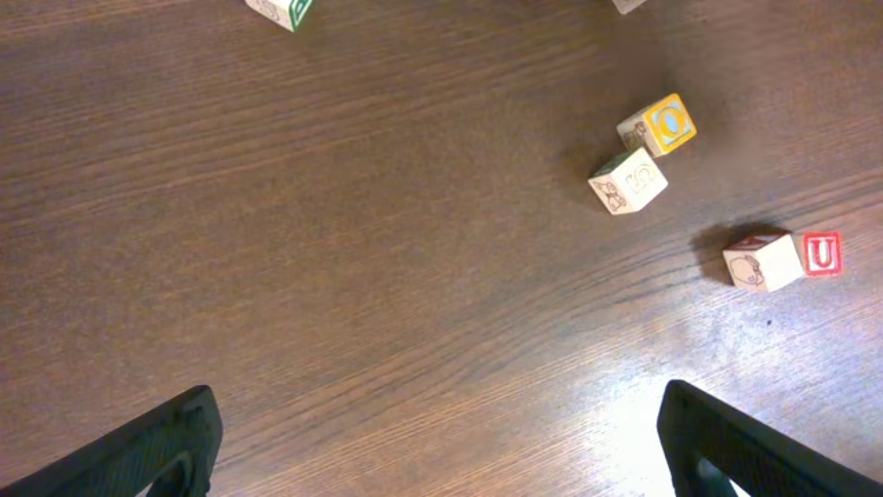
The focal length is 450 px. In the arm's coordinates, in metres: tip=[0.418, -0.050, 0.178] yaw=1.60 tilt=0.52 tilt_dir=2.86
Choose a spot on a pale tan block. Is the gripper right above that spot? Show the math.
Pale tan block: at (629, 181)
Going straight down, the gripper lands at: (390, 314)
Offset right in the picture ≈ 0.148 m
Offset up in the picture ≈ 0.084 m
Picture right, in the arm's axes = (cos(yaw), sin(yaw)) = (cos(1.60), sin(1.60)) = (-0.029, 1.000)
Picture up, in the arm's axes = (-sin(yaw), cos(yaw)) = (-1.000, -0.029)
Move = offset right × picture right + offset up × picture up = 0.148 × (-0.029, 1.000) + 0.084 × (-1.000, -0.029) = (-0.088, 0.146) m
New position = tip + move = (0.418, -0.050) + (-0.088, 0.146) = (0.330, 0.096) m
Length of the move = √((-0.088)² + 0.146²) = 0.170 m
Lined up (within 0.02 m)? 0.170 ≥ 0.02, so no
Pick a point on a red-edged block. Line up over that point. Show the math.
Red-edged block: at (822, 249)
Going straight down, the gripper lands at: (390, 314)
Offset right in the picture ≈ 0.306 m
Offset up in the picture ≈ 0.044 m
Picture right, in the arm's axes = (cos(yaw), sin(yaw)) = (cos(1.60), sin(1.60)) = (-0.029, 1.000)
Picture up, in the arm's axes = (-sin(yaw), cos(yaw)) = (-1.000, -0.029)
Move = offset right × picture right + offset up × picture up = 0.306 × (-0.029, 1.000) + 0.044 × (-1.000, -0.029) = (-0.053, 0.305) m
New position = tip + move = (0.418, -0.050) + (-0.053, 0.305) = (0.365, 0.255) m
Length of the move = √((-0.053)² + 0.305²) = 0.310 m
Already lined up (within 0.02 m)? 0.310 ≥ 0.02, so no
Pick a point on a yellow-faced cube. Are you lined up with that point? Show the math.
Yellow-faced cube: at (660, 129)
Going straight down, the gripper lands at: (390, 314)
Offset right in the picture ≈ 0.170 m
Offset up in the picture ≈ 0.119 m
Picture right, in the arm's axes = (cos(yaw), sin(yaw)) = (cos(1.60), sin(1.60)) = (-0.029, 1.000)
Picture up, in the arm's axes = (-sin(yaw), cos(yaw)) = (-1.000, -0.029)
Move = offset right × picture right + offset up × picture up = 0.170 × (-0.029, 1.000) + 0.119 × (-1.000, -0.029) = (-0.124, 0.167) m
New position = tip + move = (0.418, -0.050) + (-0.124, 0.167) = (0.294, 0.117) m
Length of the move = √((-0.124)² + 0.167²) = 0.208 m
Lined up (within 0.02 m)? 0.208 ≥ 0.02, so no
